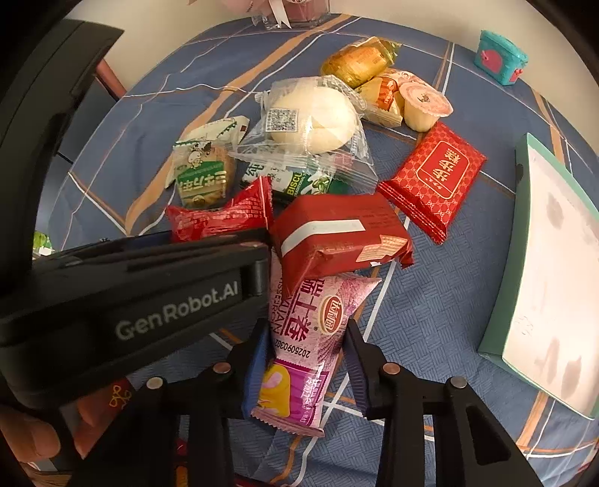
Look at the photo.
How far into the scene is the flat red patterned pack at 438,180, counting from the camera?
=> 14.1 centimeters, roughly.
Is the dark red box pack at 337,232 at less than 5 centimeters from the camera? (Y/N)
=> N
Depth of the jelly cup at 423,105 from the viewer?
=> Its depth is about 13.2 centimeters.
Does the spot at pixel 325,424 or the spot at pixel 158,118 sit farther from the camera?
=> the spot at pixel 158,118
